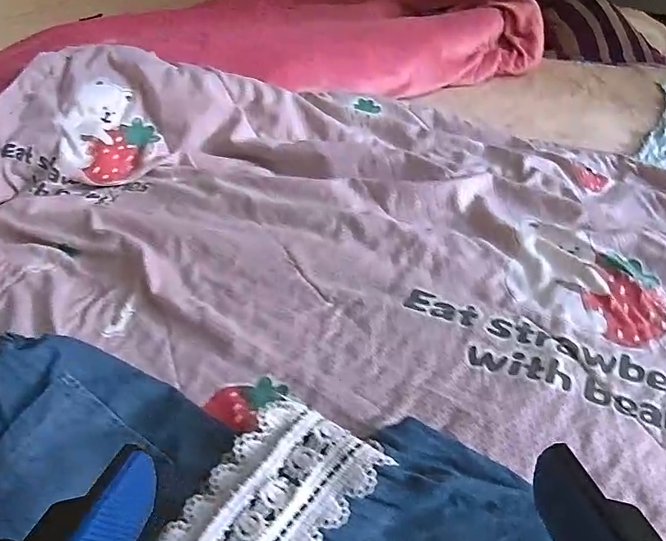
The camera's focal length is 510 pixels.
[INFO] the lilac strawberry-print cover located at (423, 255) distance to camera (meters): 0.404
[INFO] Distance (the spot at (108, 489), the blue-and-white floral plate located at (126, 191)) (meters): Not in this picture.
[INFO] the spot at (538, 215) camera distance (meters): 0.443
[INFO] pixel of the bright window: No bright window in this image.
